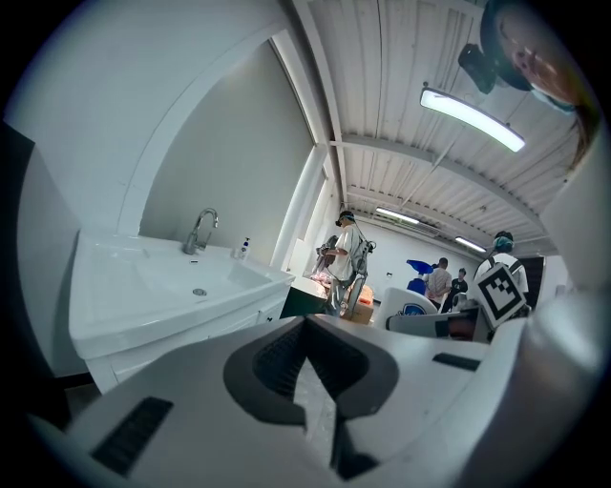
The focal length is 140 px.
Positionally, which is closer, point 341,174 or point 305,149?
point 305,149

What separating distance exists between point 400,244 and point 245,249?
4435 mm

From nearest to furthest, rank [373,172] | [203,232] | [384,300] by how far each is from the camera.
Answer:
[384,300] < [203,232] < [373,172]

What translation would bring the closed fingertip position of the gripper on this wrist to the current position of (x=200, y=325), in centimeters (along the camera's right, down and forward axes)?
(-31.4, 18.1, 21.7)

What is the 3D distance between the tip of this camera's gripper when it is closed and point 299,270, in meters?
2.889

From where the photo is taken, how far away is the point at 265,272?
926mm

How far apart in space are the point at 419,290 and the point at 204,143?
1.165 m

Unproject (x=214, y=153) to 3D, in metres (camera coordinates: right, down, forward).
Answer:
(-0.602, -0.597, 0.759)

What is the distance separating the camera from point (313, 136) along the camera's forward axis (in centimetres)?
181.7

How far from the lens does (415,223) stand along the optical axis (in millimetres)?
3427

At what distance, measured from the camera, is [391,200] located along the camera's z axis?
3.297 metres

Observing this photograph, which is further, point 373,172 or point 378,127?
point 373,172

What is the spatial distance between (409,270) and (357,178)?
3.069 meters

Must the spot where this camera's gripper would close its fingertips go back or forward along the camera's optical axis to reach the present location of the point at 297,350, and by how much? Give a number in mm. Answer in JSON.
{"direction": "back", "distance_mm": 20}

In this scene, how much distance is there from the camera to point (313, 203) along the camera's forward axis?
2.863 meters

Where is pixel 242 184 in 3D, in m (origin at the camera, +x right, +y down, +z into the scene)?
(-0.527, -0.503, 1.094)

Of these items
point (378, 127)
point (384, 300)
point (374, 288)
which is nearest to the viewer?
point (384, 300)

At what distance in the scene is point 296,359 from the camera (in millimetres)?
87

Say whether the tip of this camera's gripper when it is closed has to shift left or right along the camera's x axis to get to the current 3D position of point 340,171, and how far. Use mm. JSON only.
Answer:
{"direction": "right", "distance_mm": 696}

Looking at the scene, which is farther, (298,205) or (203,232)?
(298,205)

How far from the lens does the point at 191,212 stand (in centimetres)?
76.7

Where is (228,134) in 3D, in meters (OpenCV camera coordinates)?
(-0.539, -0.765, 0.786)

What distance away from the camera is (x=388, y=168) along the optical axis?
7.812 feet

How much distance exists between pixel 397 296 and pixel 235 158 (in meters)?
1.231

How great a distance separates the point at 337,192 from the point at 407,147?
203.7 centimetres

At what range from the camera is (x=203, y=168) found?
0.737 metres

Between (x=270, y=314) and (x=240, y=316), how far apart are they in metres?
0.300
